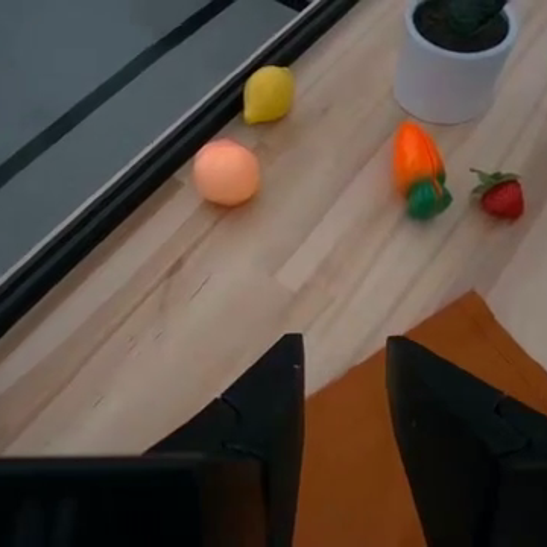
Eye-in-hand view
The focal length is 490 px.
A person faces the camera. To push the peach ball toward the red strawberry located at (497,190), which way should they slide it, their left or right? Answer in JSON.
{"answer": "left"}
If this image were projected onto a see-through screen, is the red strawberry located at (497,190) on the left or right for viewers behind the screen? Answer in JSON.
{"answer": "left"}
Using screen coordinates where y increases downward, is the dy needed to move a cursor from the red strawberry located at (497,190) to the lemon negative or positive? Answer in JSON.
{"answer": "negative"}
